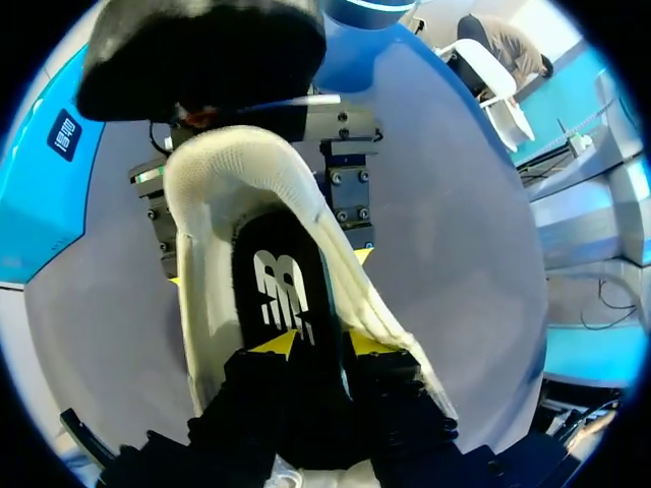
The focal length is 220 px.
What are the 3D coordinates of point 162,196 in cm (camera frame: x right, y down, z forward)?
(-8.6, -2.8, 8.9)

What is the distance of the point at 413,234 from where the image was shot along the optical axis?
0.185m

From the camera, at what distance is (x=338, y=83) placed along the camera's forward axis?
0.203 meters

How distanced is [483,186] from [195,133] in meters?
0.308

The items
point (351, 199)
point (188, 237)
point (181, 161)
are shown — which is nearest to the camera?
point (181, 161)

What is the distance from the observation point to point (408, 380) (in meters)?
0.060

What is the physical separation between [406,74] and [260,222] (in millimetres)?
329

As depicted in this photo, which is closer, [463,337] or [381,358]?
[381,358]

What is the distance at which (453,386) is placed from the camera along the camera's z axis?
0.169m

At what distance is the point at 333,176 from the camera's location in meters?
0.097

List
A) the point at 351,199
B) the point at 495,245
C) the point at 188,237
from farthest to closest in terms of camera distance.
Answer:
1. the point at 495,245
2. the point at 351,199
3. the point at 188,237

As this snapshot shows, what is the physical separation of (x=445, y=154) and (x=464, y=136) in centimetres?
7.4

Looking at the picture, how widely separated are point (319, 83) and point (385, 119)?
8.8cm

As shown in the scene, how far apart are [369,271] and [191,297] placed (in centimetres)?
13.3

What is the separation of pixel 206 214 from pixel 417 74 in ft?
1.242

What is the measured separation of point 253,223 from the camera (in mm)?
107

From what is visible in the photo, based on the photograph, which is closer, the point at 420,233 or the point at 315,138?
the point at 315,138

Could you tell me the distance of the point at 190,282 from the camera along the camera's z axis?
0.073 meters

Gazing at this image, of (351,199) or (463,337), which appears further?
(463,337)

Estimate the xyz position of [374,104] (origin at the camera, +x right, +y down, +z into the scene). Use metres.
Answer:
(0.060, -0.170, 0.206)

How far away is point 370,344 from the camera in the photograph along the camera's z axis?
0.265 feet

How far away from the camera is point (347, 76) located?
20.9cm

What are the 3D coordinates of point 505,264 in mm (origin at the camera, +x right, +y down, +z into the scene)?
(236, 21, 207)
